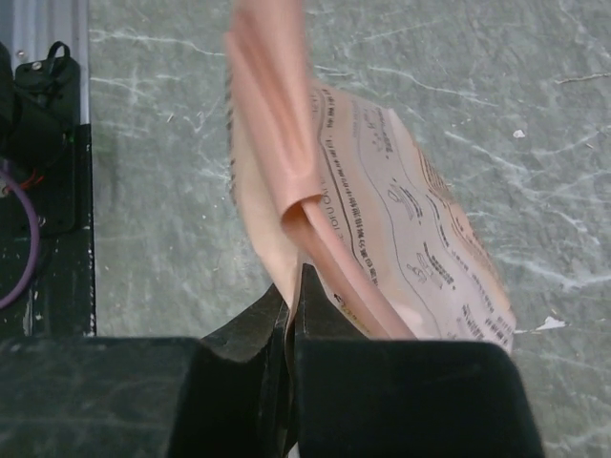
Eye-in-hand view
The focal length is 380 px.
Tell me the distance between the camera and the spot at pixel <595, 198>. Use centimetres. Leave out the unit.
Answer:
33.9
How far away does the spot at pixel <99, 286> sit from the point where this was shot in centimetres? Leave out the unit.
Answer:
36.8
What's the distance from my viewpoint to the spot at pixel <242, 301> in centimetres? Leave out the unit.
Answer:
35.2
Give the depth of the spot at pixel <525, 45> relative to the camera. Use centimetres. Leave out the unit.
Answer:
37.4
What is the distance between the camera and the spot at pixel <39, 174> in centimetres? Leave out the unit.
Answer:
38.2
